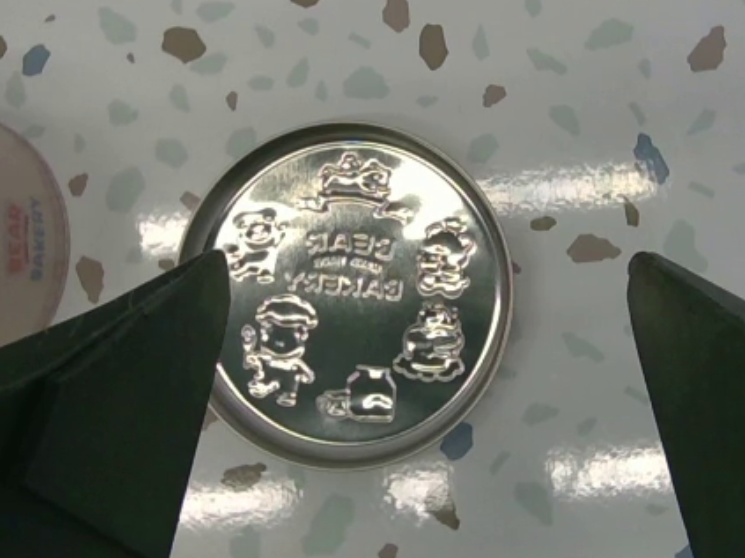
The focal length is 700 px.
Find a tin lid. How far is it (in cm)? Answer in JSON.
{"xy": [367, 250], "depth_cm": 28.8}
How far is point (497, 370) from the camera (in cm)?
27.4
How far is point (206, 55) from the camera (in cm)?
30.8
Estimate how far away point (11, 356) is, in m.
0.09
